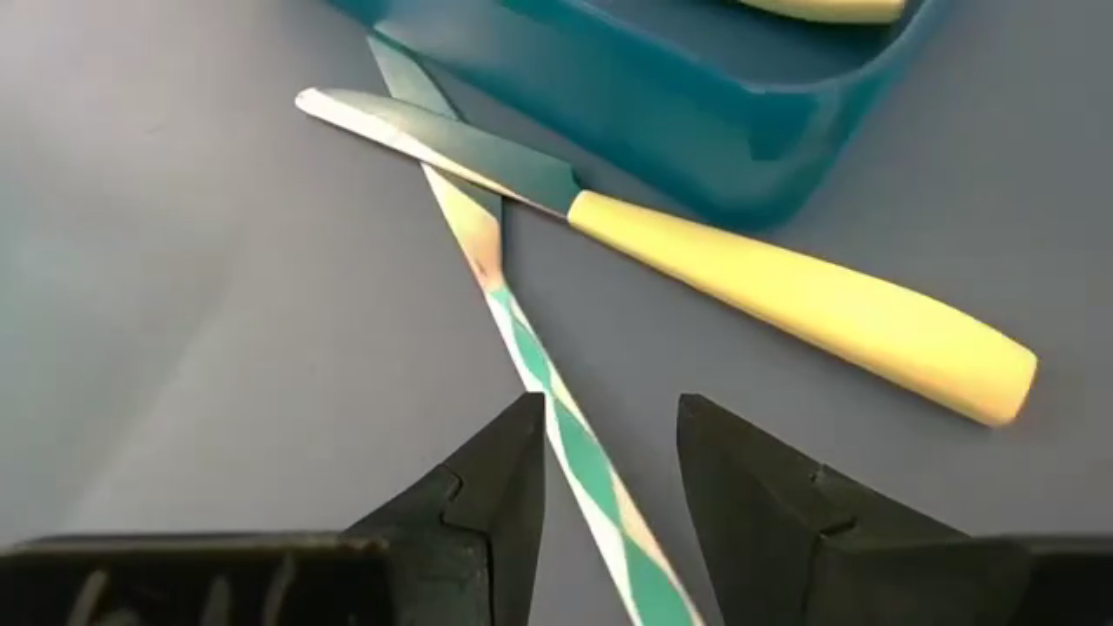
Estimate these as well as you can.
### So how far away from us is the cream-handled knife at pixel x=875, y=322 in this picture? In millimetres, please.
Depth: 116 mm.

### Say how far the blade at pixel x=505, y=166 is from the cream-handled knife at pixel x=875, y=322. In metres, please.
~0.096 m

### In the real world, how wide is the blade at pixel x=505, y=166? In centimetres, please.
About 1.4 cm across.

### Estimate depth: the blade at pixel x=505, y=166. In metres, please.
Approximately 0.150 m.

